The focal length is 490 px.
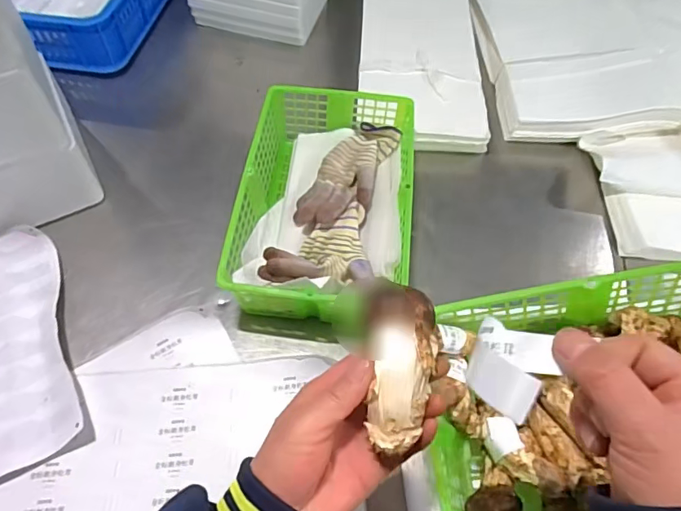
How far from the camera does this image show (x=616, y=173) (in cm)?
79.2

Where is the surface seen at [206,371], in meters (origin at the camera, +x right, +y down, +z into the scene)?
(-0.163, 0.140, 0.597)

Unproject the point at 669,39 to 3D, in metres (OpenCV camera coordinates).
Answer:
(0.618, -0.405, 0.934)

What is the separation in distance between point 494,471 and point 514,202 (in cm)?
41.8

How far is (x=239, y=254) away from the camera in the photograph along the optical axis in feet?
2.01

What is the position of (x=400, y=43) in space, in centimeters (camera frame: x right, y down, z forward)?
(10.8, -38.0, 88.3)

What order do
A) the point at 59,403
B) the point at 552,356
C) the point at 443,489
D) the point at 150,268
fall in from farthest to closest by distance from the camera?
the point at 150,268, the point at 59,403, the point at 443,489, the point at 552,356

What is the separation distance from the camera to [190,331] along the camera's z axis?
0.63 metres

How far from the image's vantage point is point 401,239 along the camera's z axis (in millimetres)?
595

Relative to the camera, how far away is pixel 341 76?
41.61 inches

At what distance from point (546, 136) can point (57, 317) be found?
761 millimetres

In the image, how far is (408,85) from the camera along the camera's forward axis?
82.3 cm

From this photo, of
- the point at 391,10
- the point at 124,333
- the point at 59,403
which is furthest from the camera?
the point at 391,10

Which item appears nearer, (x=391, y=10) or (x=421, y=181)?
(x=421, y=181)

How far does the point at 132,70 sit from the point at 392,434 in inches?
35.34

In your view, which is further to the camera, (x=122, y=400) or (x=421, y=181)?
(x=421, y=181)

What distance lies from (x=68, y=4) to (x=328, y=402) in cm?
101.5

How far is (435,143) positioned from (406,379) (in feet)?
1.86

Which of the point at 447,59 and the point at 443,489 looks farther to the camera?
the point at 447,59

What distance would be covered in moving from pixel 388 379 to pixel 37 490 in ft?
1.47

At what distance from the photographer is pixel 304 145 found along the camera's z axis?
75.9 centimetres

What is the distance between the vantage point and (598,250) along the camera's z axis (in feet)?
2.36

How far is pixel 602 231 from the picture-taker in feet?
2.40
